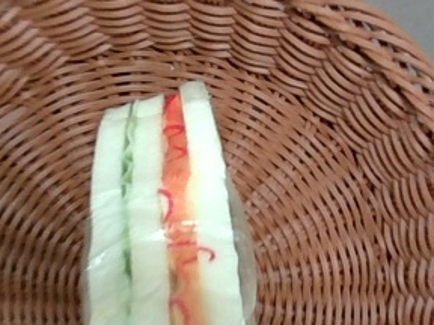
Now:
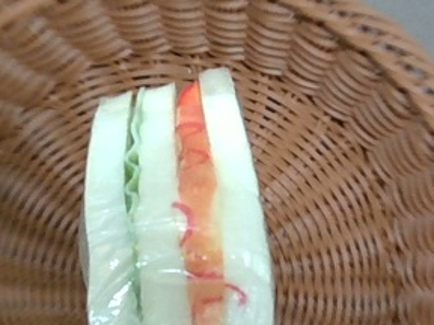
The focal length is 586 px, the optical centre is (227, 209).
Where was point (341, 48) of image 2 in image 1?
[332, 45]
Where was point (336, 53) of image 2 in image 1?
[327, 50]
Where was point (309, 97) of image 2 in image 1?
[297, 96]
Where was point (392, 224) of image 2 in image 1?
[383, 231]
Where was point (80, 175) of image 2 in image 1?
[55, 177]
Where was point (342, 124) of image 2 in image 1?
[332, 125]
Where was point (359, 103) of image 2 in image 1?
[350, 102]
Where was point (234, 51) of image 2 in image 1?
[219, 48]
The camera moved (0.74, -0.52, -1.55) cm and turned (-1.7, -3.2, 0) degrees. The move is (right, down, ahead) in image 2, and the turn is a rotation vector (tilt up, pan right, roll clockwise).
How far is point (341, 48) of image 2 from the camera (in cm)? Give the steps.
In image 1: (332, 45)
Lens distortion: small
Corrected for the turn = (332, 45) rotated by (1.7, 3.2, 0) degrees = (367, 24)
Disparity in x = 367 − 341 = 26 px
Pixels from centre = 367 − 227 = 140 px
Depth = (focal length × move right − pixels from centre × move ahead) ÷ disparity = (586 × 0.74 − 140 × (-1.55)) ÷ 26 = (433.64 − (-217)) ÷ 26 = 650.64 ÷ 26 = 25.0 cm
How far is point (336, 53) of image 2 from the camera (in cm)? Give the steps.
In image 1: (327, 50)
Lens distortion: small
Corrected for the turn = (327, 50) rotated by (1.7, 3.2, 0) degrees = (362, 29)
Disparity in x = 362 − 336 = 26 px
Pixels from centre = 362 − 227 = 135 px
Depth = (focal length × move right − pixels from centre × move ahead) ÷ disparity = (586 × 0.74 − 135 × (-1.55)) ÷ 26 = (433.64 − (-209.25)) ÷ 26 = 642.89 ÷ 26 = 24.7 cm
